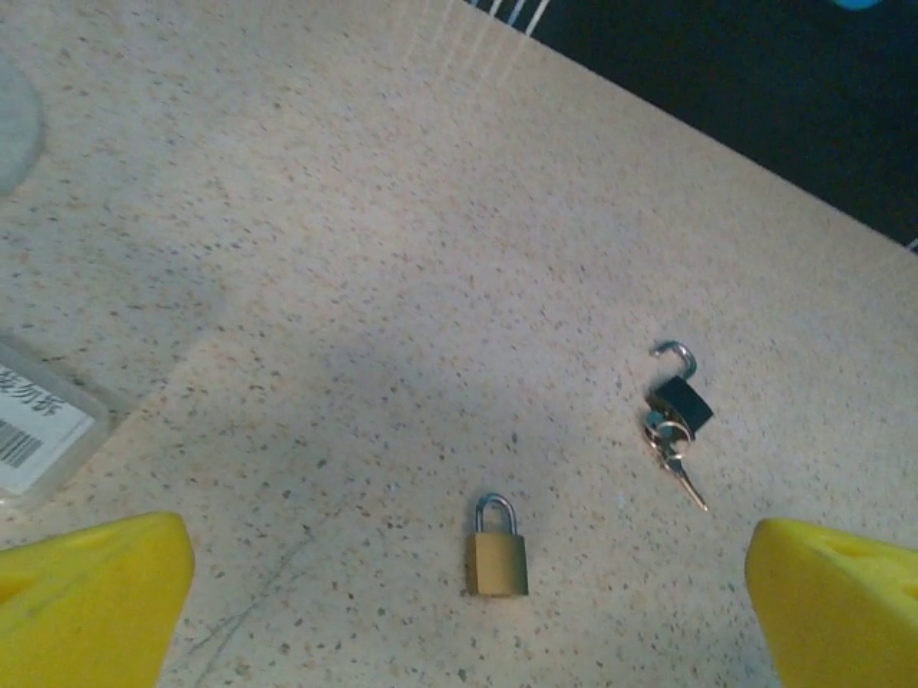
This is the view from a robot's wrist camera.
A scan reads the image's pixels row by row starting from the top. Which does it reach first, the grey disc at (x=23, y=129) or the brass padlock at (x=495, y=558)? The grey disc.
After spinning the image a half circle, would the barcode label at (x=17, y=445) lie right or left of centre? Right.
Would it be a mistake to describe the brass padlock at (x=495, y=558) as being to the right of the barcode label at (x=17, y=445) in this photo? No.
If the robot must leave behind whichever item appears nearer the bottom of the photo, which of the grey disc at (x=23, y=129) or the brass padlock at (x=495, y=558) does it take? The grey disc.
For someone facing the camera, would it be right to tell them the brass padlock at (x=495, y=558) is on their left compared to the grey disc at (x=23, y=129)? Yes.
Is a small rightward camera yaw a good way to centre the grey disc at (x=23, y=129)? No.
